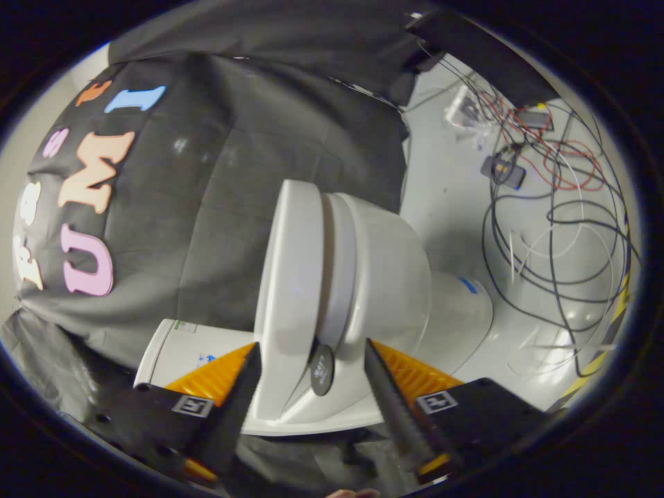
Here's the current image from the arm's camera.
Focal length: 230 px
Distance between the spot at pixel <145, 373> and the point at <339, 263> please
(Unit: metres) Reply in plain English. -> The distance is about 0.503 m.
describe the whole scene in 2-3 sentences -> Seen through a round fisheye view, a white toilet stands in the middle with the gripper's black and orange fingers in front of it. Black sheeting with pastel letters, including U, M and I, covers the left side. On the right, black, red and white cables lie tangled on a pale grey floor near some small dark devices.
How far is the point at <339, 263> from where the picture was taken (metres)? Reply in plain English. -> 0.203 m or so.
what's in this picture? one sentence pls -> A two-jaw gripper is in front of a white toilet, with a black sheet carrying colored letters on one side and loose cables on the floor on the other.
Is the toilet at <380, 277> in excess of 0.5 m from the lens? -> No.
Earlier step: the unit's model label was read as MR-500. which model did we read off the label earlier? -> The label read MR-500.
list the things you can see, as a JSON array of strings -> ["toilet", "gripper fingers", "black sheet", "colored letters", "cables", "small dark boxes", "yellow and black floor tape"]
